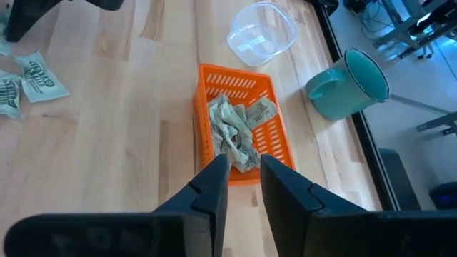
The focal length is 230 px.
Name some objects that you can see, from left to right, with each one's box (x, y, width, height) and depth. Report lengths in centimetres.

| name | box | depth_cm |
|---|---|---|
| white paper packet | [13, 51, 56, 52] | 24.0 |
| orange plastic basket | [194, 64, 101, 121] | 33.7 |
| clear plastic container | [227, 2, 70, 64] | 46.6 |
| white paper packet | [246, 96, 32, 33] | 32.1 |
| teal mug | [303, 49, 86, 72] | 37.0 |

